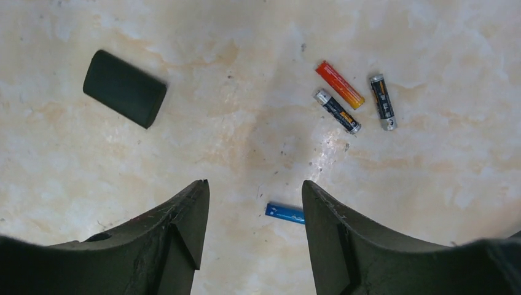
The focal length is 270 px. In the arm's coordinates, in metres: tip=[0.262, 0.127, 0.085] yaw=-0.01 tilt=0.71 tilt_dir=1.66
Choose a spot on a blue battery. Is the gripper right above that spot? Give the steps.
Blue battery: pixel (292, 214)
Going straight down, the gripper lands at: (262, 159)
Error right in the image ≈ 0.025 m
Error up in the image ≈ -0.046 m
Image right, in the arm's axes = (cos(yaw), sin(yaw)) = (cos(-0.01), sin(-0.01)) = (1.000, -0.010)
Image up, in the arm's axes = (-sin(yaw), cos(yaw)) = (0.010, 1.000)
Move = error right × image right + error up × image up = 0.025 × (1.000, -0.010) + (-0.046) × (0.010, 1.000) = (0.025, -0.046) m
New position = tip + move = (0.262, 0.127) + (0.025, -0.046) = (0.287, 0.081) m
Length of the move = √(0.025² + (-0.046)²) = 0.052 m
Lined up (within 0.02 m)? 0.052 ≥ 0.02, so no
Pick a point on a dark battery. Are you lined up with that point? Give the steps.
Dark battery: pixel (322, 96)
Going straight down, the gripper lands at: (262, 159)
Error right in the image ≈ 0.045 m
Error up in the image ≈ 0.050 m
Image right, in the arm's axes = (cos(yaw), sin(yaw)) = (cos(-0.01), sin(-0.01)) = (1.000, -0.010)
Image up, in the arm's axes = (-sin(yaw), cos(yaw)) = (0.010, 1.000)
Move = error right × image right + error up × image up = 0.045 × (1.000, -0.010) + 0.050 × (0.010, 1.000) = (0.045, 0.050) m
New position = tip + move = (0.262, 0.127) + (0.045, 0.050) = (0.307, 0.177) m
Length of the move = √(0.045² + 0.050²) = 0.067 m
Lined up (within 0.02 m)? 0.067 ≥ 0.02, so no
